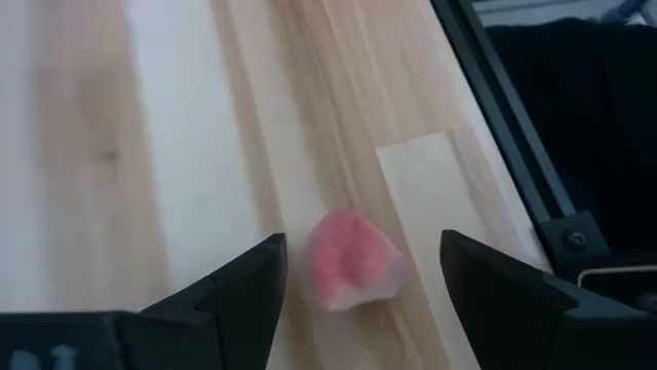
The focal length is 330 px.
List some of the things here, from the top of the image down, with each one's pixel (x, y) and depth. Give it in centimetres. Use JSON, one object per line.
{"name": "black metal frame", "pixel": [573, 242], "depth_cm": 12.7}
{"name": "pink strawberry toy", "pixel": [352, 263], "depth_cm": 11.3}

